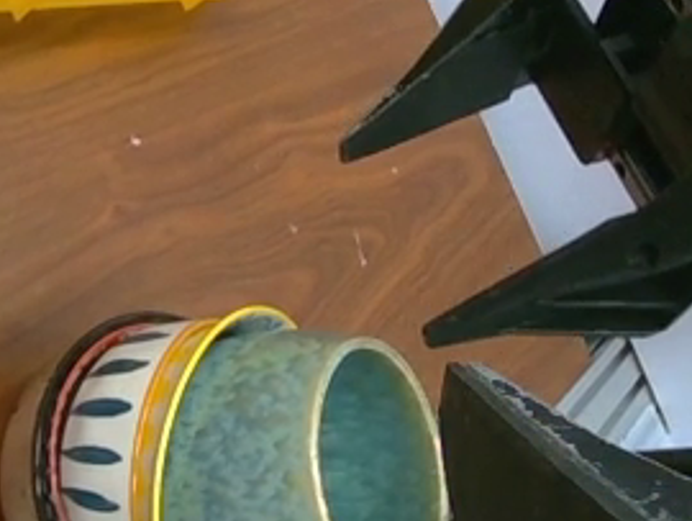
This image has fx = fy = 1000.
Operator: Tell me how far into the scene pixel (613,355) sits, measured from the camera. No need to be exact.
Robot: 0.87 meters
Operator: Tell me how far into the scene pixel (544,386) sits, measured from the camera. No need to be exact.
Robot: 0.78 meters
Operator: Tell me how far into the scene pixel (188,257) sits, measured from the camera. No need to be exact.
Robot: 0.53 meters
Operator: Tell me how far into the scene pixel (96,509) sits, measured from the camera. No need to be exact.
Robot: 0.34 meters
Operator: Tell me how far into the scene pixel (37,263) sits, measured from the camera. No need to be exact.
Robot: 0.45 meters
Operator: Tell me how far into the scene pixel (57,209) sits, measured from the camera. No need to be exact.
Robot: 0.47 meters
